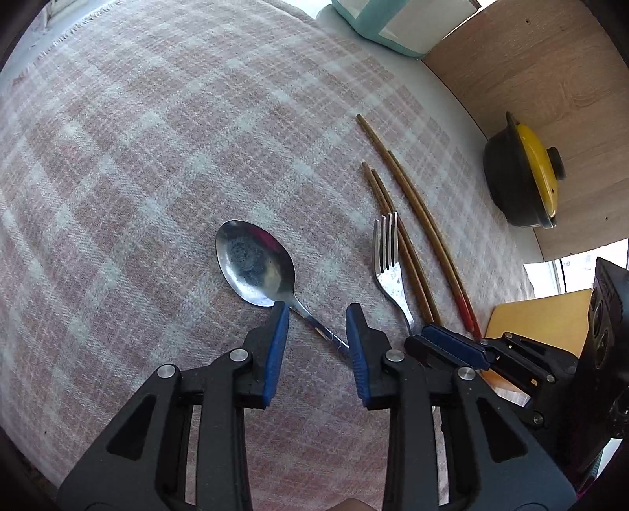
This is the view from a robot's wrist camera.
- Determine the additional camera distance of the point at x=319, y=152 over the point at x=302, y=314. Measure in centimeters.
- 2.2 centimetres
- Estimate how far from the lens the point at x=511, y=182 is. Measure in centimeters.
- 22.9 centimetres
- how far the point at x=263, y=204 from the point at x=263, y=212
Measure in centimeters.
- 0.5 centimetres
